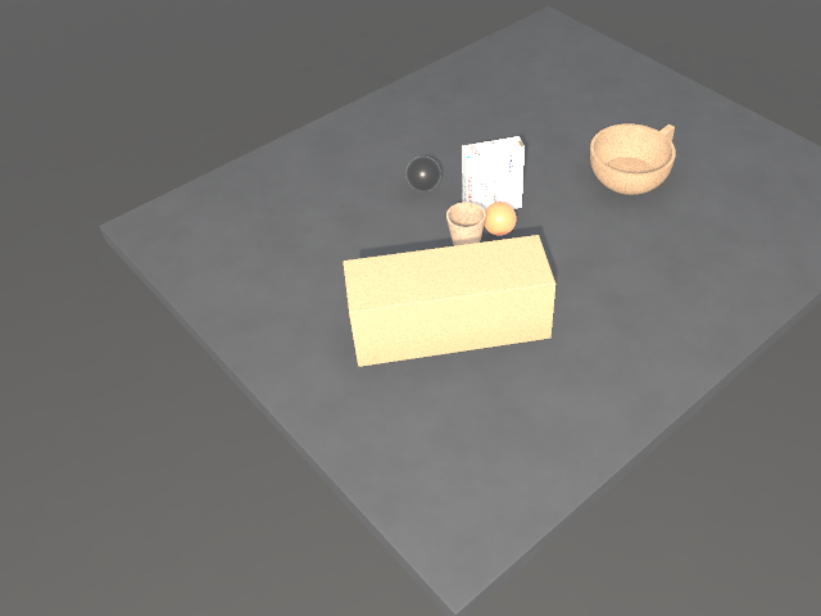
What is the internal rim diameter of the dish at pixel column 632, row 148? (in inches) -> ~4.1 inches
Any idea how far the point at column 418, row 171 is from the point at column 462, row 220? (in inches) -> ~4.2 inches
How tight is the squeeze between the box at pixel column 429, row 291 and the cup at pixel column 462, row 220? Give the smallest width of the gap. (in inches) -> ~2.4 inches
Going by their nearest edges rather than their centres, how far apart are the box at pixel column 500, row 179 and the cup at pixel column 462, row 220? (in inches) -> ~1.4 inches
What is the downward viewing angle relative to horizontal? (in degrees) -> ~48 deg
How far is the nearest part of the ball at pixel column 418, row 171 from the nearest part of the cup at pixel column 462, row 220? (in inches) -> ~3.6 inches
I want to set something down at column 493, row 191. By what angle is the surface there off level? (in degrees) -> ~90 deg
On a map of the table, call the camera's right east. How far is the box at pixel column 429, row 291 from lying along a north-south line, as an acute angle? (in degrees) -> ~86 deg
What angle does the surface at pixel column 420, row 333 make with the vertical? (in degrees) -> ~0 deg
